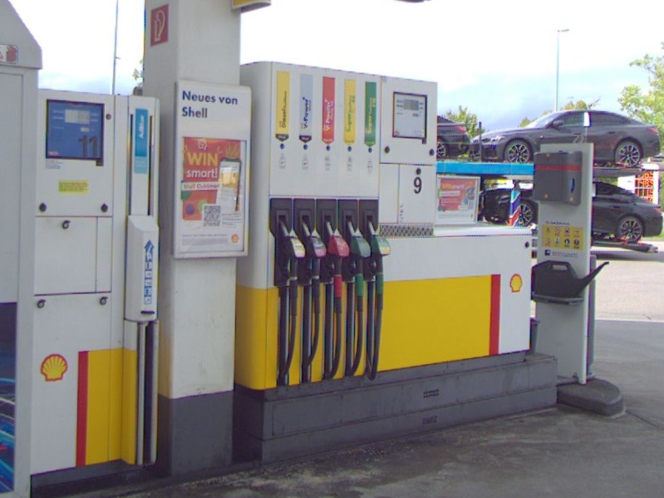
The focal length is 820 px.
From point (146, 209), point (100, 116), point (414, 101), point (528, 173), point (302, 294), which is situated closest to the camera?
point (100, 116)

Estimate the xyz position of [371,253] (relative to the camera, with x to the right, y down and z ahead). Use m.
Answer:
(0.22, 0.02, 4.90)

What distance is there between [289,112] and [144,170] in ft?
3.08

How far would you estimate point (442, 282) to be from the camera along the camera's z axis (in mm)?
5412

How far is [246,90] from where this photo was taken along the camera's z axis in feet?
14.5

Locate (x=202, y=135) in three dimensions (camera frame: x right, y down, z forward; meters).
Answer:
(-0.68, -0.57, 4.18)

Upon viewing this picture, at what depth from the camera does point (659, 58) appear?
73456 mm

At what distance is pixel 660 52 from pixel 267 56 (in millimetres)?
77394

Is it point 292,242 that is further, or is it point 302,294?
point 302,294

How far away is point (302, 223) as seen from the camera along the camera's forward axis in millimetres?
4475

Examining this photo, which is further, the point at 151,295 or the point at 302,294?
the point at 302,294

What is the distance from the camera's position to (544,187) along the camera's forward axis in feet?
21.1

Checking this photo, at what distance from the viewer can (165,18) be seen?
4.06 metres

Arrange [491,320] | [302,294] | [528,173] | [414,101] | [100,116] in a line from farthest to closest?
[528,173], [491,320], [414,101], [302,294], [100,116]

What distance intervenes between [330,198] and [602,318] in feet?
23.4

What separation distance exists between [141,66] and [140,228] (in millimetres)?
934

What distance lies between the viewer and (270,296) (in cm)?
449

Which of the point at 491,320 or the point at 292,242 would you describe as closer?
the point at 292,242

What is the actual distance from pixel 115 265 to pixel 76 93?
82cm

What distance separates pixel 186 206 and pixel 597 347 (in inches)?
223

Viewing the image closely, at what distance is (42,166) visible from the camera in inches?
143

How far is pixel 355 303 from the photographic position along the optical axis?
4.91 meters

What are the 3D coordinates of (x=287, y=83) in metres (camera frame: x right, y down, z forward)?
(-0.25, -0.87, 4.45)
